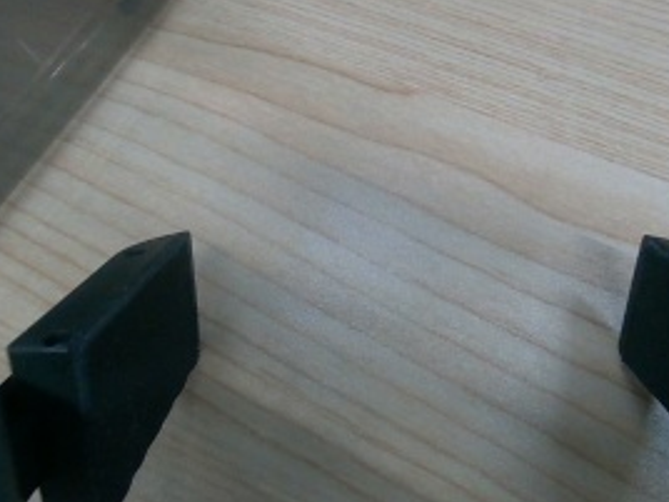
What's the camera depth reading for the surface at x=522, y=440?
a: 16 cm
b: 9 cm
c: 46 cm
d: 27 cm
b
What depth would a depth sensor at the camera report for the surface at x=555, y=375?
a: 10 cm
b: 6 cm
a
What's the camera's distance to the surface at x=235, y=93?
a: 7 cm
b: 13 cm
b
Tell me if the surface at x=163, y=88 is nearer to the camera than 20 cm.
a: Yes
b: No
a
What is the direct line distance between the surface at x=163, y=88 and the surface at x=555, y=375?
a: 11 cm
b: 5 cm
a
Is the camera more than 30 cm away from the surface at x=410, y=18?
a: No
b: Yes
a
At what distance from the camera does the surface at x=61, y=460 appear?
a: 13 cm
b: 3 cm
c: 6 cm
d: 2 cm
c
